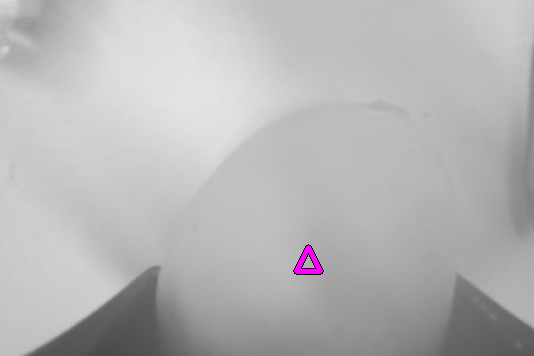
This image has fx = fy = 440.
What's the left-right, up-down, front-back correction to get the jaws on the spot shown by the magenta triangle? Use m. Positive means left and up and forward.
[-0.001, 0.034, -0.029]
